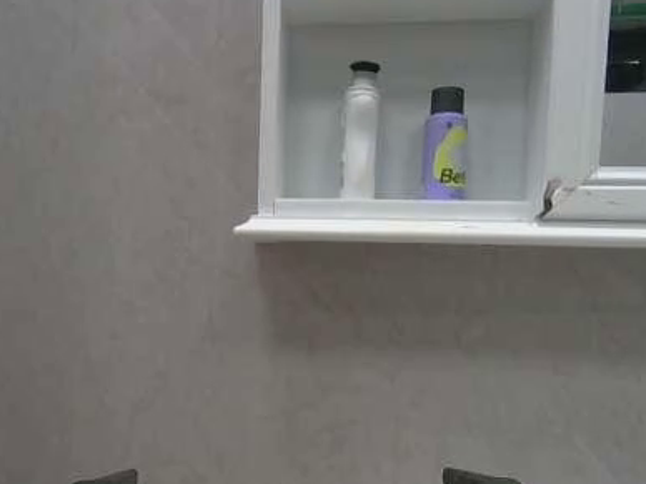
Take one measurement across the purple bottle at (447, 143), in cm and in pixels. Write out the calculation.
Actual size: about 4.2 cm
Endpoints: (425, 143), (467, 143)
Apparent size = 467 - 425 = 42 px
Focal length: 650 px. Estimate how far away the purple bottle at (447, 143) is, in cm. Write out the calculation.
Depth = focal length * actual size / apparent size = 650 * 4.2 / 42 = 65.0 cm
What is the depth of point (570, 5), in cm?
59.1
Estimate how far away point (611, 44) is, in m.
0.622
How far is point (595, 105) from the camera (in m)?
0.594
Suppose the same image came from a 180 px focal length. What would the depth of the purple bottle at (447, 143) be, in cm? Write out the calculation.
Depth = focal length * actual size / apparent size = 180 * 4.2 / 42 = 18.0 cm
